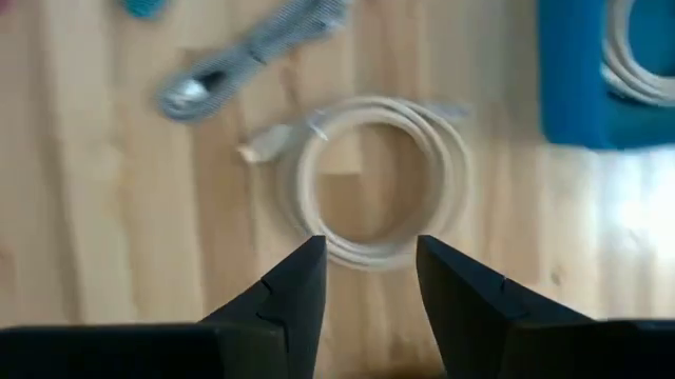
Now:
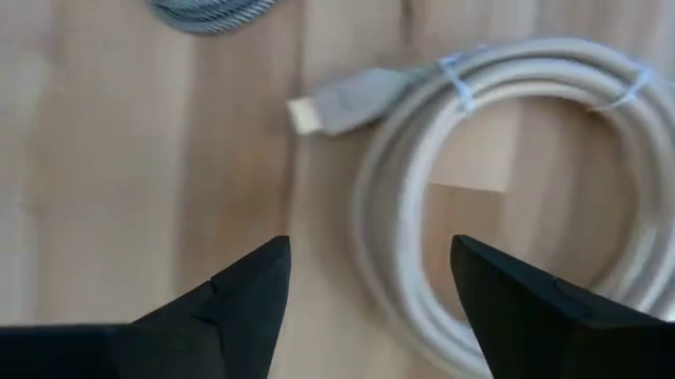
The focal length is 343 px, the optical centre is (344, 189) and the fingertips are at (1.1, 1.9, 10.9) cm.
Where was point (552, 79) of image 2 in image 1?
[366, 117]
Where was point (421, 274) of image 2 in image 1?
[320, 220]
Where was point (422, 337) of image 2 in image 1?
[335, 254]
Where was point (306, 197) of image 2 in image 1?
[259, 196]
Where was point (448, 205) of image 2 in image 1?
[331, 184]
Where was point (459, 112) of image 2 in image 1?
[323, 142]
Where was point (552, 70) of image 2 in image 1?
[364, 114]
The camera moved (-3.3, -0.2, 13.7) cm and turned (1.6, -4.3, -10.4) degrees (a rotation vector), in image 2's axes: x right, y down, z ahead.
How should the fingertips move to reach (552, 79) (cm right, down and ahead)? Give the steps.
In image 1: (366, 117)
Lens distortion: small
Corrected for the turn = (366, 117) rotated by (-1.6, 4.3, 10.4) degrees = (404, 134)
Parallax in x = 404 - 552 = -148 px
Pixels from centre = 404 - 344 = 60 px
Depth = (focal length * move right - pixels from centre * move ahead) / parallax = (343 * (-3.3) - 60 * 13.7) / (-148) = (-1131.9 - 822) / (-148) = -1953.9 / (-148) = 13.2 cm
Right of the camera = (x - centre x) * depth / focal length = (552 - 344) * 13.2 / 343 = 8.0 cm
Down from the camera = (y - centre y) * depth / focal length = (79 - 189) * 13.2 / 343 = -4.2 cm
Offset = (right, down, depth) - fingertips = (8.0, -4.2, 13.2) - (1.1, 1.9, 10.9) = (6.9, -6.1, 2.3) cm
Between the fingers? no
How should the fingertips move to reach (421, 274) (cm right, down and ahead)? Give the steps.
In image 1: (320, 220)
Lens distortion: small
Corrected for the turn = (320, 220) rotated by (-1.6, 4.3, 10.4) degrees = (340, 227)
Parallax in x = 340 - 421 = -81 px
Pixels from centre = 340 - 344 = -4 px
Depth = (focal length * move right - pixels from centre * move ahead) / parallax = (343 * (-3.3) - (-4) * 13.7) / (-81) = (-1131.9 - (-54.8)) / (-81) = -1077.1 / (-81) = 13.3 cm
Right of the camera = (x - centre x) * depth / focal length = (421 - 344) * 13.3 / 343 = 3.0 cm
Down from the camera = (y - centre y) * depth / focal length = (274 - 189) * 13.3 / 343 = 3.3 cm
Offset = (right, down, depth) - fingertips = (3.0, 3.3, 13.3) - (1.1, 1.9, 10.9) = (1.9, 1.4, 2.4) cm
Between the fingers? no
